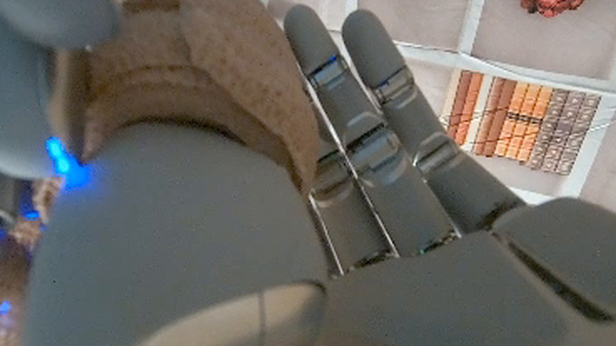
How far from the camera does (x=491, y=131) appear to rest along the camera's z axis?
1.732ft

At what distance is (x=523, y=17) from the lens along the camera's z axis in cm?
46.9

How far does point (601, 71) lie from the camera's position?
0.458 m

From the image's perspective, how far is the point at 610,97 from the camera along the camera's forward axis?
0.463 metres

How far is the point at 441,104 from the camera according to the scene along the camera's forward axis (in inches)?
21.14

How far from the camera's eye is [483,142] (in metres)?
0.538

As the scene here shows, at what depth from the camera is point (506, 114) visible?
1.688 feet

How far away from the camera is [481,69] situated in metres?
0.506

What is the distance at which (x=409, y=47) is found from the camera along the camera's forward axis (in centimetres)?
52.4

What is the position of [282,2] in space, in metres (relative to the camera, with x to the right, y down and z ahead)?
(-0.038, -0.247, 0.581)
